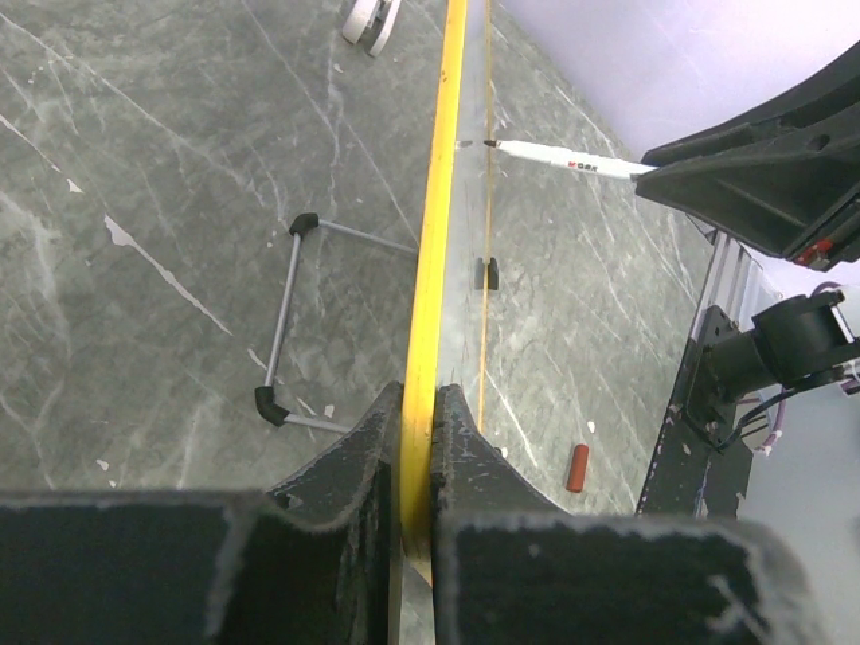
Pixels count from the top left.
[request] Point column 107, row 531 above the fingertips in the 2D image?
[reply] No.
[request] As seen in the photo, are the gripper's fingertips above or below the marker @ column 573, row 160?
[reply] The gripper's fingertips appear below the marker @ column 573, row 160 in the photo.
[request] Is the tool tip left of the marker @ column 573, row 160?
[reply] yes
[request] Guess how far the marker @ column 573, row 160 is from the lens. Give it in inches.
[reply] Close to 11.6 inches.
